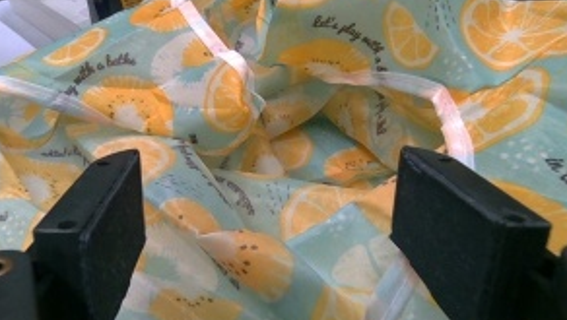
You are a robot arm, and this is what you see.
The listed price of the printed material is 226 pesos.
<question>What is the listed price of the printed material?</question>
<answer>226 pesos</answer>
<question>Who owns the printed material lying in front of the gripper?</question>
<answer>The photo doesn't show who owns it, so I can't tell.</answer>
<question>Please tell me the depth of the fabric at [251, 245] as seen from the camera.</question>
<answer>About 0.123 metres</answer>
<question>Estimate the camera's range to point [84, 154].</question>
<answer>About 0.178 metres</answer>
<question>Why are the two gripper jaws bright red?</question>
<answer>The gripper jaws aren't red; they are black.</answer>
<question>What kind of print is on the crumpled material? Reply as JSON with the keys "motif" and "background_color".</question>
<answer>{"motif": "fruit slices", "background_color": "pale green"}</answer>
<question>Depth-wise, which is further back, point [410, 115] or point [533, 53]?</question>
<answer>Point [410, 115]</answer>
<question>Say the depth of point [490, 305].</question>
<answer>About 0.072 metres</answer>
